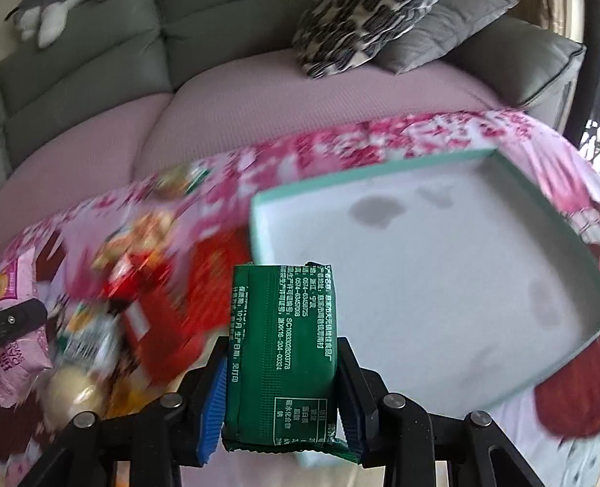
Q: Can you tell how far the shallow teal-rimmed tray at (370, 181) is from the camera?
A: approximately 287 millimeters
Q: The spot at (131, 243) or the spot at (250, 271), farther from camera?
A: the spot at (131, 243)
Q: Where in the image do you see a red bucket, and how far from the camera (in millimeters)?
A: I don't see any red bucket in this image.
